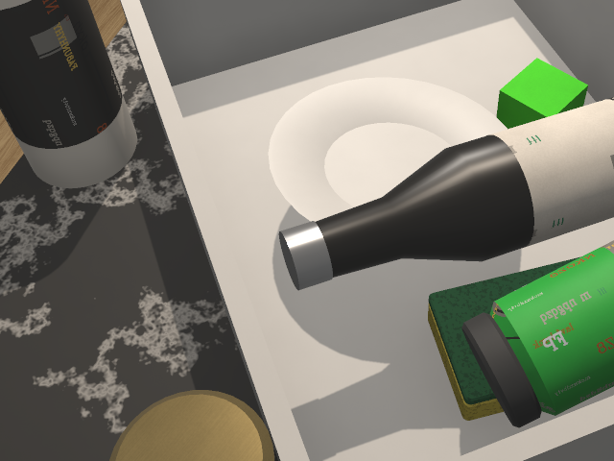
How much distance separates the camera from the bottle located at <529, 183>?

Depth: 39.9 cm.

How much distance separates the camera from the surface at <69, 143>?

Depth: 55.3 cm.

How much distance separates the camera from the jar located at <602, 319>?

Depth: 37.8 cm.

